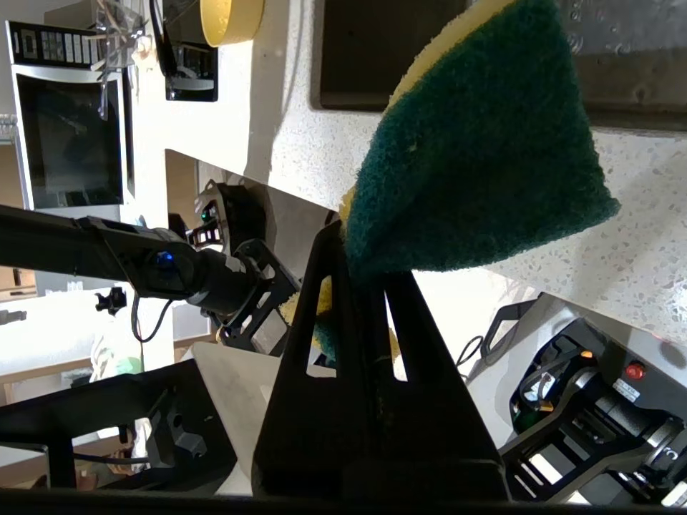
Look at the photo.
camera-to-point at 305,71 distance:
0.503 m.
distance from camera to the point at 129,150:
1.361 m.
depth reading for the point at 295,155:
0.543 m.
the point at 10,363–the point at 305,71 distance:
3.504 m.
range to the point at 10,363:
3.008 m.
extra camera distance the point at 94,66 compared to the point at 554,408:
0.221 m.
